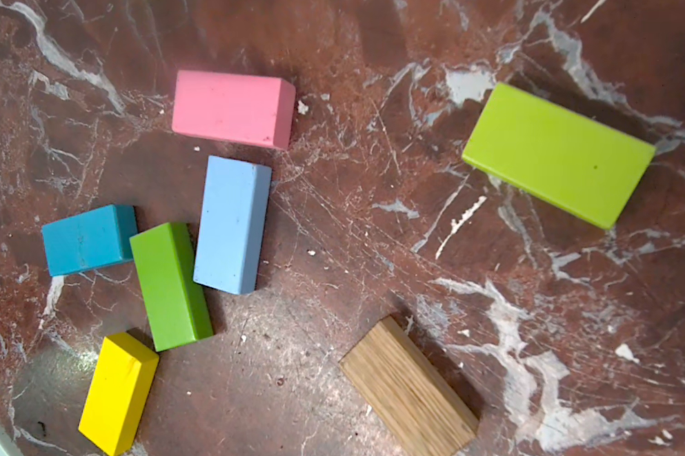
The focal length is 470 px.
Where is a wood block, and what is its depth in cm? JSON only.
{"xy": [391, 373], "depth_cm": 20.3}
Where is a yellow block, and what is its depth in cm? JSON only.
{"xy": [124, 367], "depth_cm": 26.0}
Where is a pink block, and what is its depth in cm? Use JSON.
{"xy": [225, 106], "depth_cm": 22.4}
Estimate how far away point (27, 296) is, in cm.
30.8
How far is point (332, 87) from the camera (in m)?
0.22
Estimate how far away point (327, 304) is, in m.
0.23
